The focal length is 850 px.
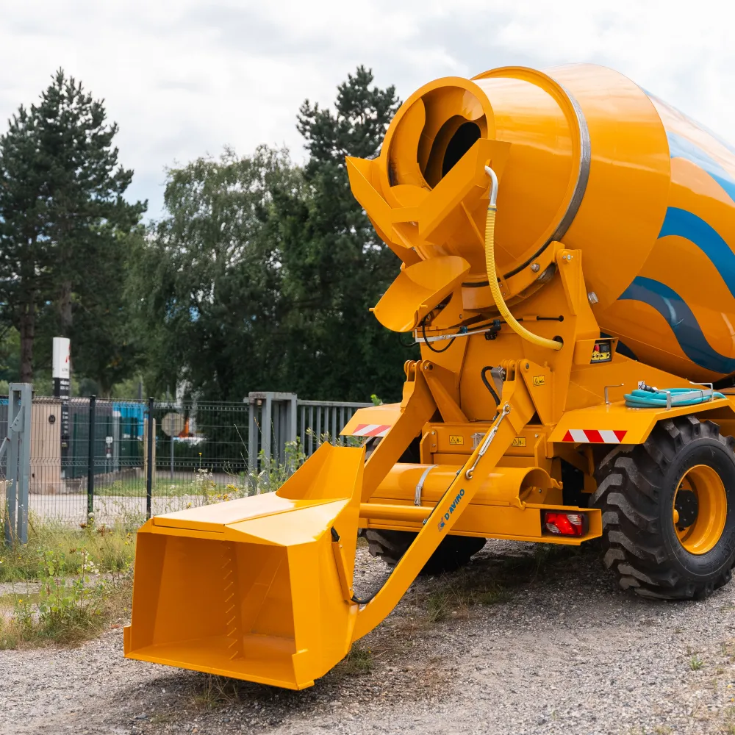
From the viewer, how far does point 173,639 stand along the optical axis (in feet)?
14.5

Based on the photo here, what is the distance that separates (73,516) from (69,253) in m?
24.2

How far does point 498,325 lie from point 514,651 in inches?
83.0

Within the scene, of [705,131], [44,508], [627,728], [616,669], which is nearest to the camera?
[627,728]

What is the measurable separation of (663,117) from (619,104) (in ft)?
1.38

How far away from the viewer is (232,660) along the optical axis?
13.8 feet

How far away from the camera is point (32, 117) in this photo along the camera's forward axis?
107 feet

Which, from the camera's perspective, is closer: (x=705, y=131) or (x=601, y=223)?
(x=601, y=223)

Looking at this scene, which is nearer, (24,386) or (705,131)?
(705,131)

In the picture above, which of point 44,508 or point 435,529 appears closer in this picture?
point 435,529

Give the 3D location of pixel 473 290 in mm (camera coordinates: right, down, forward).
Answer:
(735, -532, 5871)

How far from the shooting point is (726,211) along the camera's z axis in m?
6.26

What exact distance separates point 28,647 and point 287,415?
4611mm

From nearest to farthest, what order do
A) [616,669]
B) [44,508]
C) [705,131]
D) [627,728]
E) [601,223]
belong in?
[627,728] → [616,669] → [601,223] → [705,131] → [44,508]

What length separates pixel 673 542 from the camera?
518 centimetres

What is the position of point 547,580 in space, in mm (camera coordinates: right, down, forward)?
(1326, 1563, 6230)

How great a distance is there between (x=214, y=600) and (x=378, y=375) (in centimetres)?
2612

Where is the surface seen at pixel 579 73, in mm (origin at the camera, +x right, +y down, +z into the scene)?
(1487, -2059, 5945)

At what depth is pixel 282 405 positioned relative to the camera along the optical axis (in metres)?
9.73

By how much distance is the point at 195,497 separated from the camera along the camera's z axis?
10.4 metres

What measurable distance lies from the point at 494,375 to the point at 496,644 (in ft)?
5.51

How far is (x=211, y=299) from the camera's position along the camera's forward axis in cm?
3381

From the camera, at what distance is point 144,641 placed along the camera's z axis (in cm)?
434
